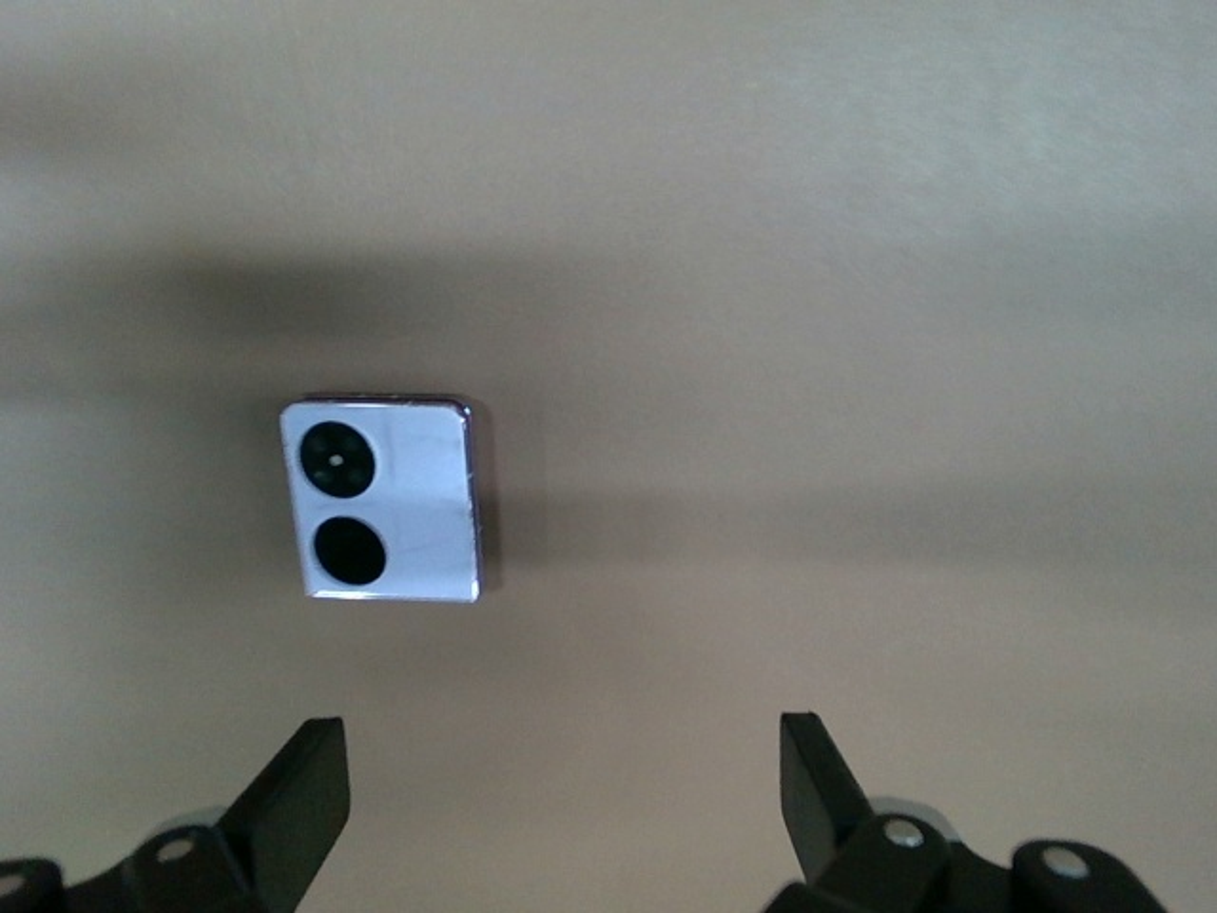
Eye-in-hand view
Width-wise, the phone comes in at 73 millimeters.
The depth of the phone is 283 millimeters.
